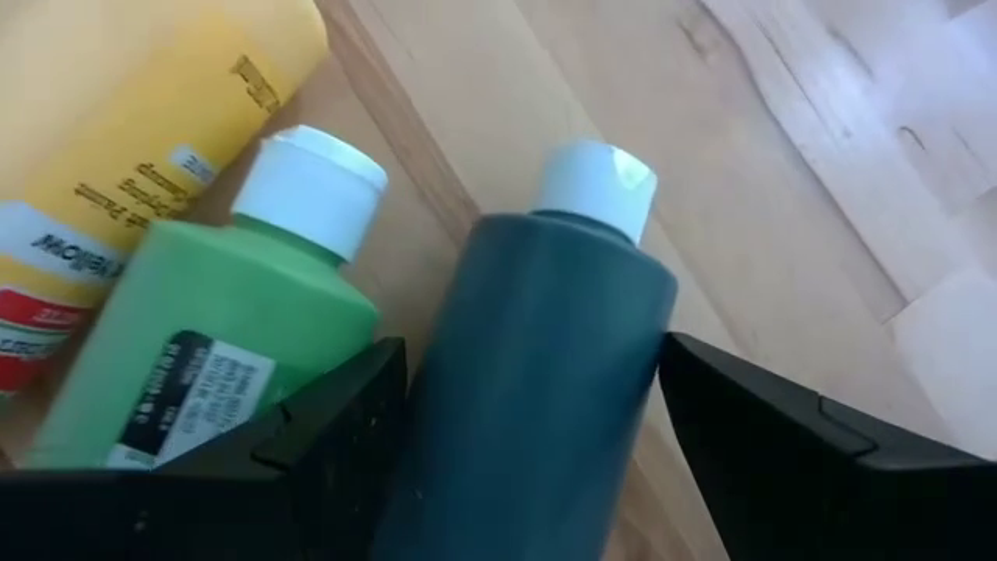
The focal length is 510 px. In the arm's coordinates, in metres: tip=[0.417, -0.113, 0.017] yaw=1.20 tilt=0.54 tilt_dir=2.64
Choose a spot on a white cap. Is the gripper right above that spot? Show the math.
White cap: pixel (313, 187)
Where the gripper would land: (545, 362)
Offset right in the image ≈ -0.046 m
Offset up in the image ≈ 0.034 m
Image right, in the arm's axes = (cos(yaw), sin(yaw)) = (cos(1.20), sin(1.20)) = (0.362, 0.932)
Image up, in the arm's axes = (-sin(yaw), cos(yaw)) = (-0.932, 0.362)
Move = offset right × image right + offset up × image up = -0.046 × (0.362, 0.932) + 0.034 × (-0.932, 0.362) = (-0.048, -0.031) m
New position = tip + move = (0.417, -0.113) + (-0.048, -0.031) = (0.369, -0.144) m
Length of the move = √((-0.048)² + (-0.031)²) = 0.057 m
Lined up (within 0.02 m)? 0.057 ≥ 0.02, so no
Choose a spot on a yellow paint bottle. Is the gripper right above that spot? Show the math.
Yellow paint bottle: pixel (150, 80)
Where the gripper would land: (545, 362)
Offset right in the image ≈ -0.078 m
Offset up in the image ≈ 0.053 m
Image right, in the arm's axes = (cos(yaw), sin(yaw)) = (cos(1.20), sin(1.20)) = (0.362, 0.932)
Image up, in the arm's axes = (-sin(yaw), cos(yaw)) = (-0.932, 0.362)
Move = offset right × image right + offset up × image up = -0.078 × (0.362, 0.932) + 0.053 × (-0.932, 0.362) = (-0.078, -0.054) m
New position = tip + move = (0.417, -0.113) + (-0.078, -0.054) = (0.339, -0.167) m
Length of the move = √((-0.078)² + (-0.054)²) = 0.095 m
Lined up (within 0.02 m)? 0.095 ≥ 0.02, so no
